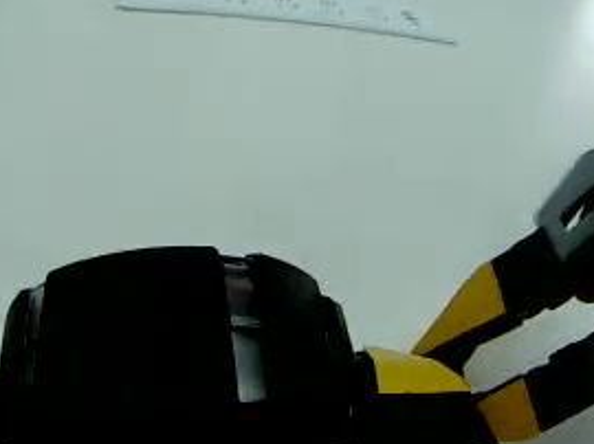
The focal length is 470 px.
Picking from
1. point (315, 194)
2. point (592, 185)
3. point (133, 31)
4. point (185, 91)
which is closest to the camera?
point (592, 185)

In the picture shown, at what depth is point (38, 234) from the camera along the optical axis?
0.171 metres

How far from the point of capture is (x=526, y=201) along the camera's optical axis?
0.898ft

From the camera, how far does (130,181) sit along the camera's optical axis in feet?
0.664

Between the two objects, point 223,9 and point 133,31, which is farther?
point 223,9

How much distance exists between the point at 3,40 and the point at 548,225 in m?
0.310

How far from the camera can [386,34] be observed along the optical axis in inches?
14.39

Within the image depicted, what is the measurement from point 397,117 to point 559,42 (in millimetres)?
387

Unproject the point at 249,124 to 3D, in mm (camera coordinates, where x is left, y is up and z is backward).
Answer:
(25, 52, -247)

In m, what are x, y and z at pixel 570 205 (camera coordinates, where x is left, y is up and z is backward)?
(-0.094, 0.001, -0.141)

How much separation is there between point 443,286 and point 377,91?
14.7 cm

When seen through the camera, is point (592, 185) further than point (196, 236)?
No

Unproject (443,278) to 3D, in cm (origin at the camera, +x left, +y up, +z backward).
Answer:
(-7.0, -2.8, -21.7)

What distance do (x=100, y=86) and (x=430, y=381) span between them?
0.222 m

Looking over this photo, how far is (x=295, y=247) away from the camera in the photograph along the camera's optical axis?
0.206 metres

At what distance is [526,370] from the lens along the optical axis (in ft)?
0.642

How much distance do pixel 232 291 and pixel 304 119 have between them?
194 mm

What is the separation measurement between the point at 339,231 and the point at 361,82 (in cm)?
13.2

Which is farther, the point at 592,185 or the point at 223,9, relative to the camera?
the point at 223,9

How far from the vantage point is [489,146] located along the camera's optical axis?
29.9 centimetres

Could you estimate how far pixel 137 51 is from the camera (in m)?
0.264

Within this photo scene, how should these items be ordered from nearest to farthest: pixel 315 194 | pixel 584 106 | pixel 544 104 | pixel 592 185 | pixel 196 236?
1. pixel 592 185
2. pixel 196 236
3. pixel 315 194
4. pixel 544 104
5. pixel 584 106

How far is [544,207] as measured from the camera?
0.490 ft
